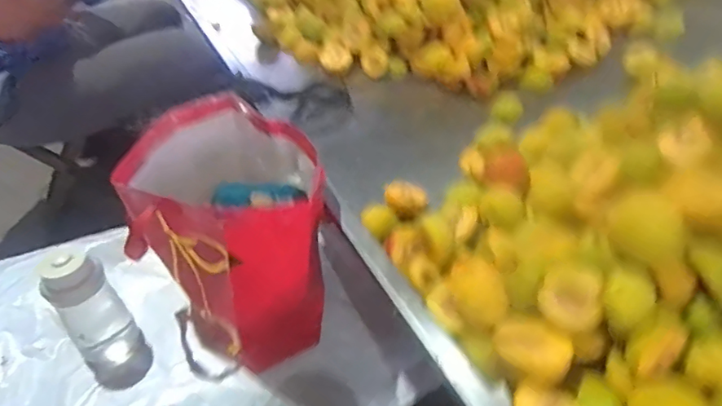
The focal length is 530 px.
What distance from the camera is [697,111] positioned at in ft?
1.989

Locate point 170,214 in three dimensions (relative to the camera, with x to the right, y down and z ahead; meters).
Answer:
(-0.225, 0.014, 0.633)

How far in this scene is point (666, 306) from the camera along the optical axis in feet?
1.676

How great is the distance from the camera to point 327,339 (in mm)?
755

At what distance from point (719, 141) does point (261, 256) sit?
20.00 inches

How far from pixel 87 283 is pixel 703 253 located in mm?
681

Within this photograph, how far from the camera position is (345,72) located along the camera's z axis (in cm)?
105.5

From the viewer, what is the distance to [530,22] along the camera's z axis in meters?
1.051

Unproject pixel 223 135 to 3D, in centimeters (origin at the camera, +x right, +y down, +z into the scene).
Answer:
(-20.2, -9.9, 78.7)

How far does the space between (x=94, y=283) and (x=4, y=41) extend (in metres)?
0.648

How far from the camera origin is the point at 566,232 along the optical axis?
1.939 feet

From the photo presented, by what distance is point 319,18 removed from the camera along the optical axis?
44.78 inches

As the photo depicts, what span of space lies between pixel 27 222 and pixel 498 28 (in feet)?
4.162

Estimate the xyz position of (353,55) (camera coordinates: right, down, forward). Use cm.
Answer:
(-1.5, -29.3, 105.9)

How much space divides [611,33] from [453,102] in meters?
0.418

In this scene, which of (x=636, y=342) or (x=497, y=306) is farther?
(x=497, y=306)

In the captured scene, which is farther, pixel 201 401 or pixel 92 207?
pixel 92 207

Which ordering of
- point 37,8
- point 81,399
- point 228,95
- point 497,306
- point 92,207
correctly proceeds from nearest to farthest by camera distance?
point 497,306, point 81,399, point 228,95, point 37,8, point 92,207

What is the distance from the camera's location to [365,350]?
2.510 ft

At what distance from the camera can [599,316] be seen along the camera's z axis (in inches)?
20.00

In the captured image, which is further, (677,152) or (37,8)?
(37,8)

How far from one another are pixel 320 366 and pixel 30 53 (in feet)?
2.932

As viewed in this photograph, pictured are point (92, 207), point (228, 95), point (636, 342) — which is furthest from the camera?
point (92, 207)
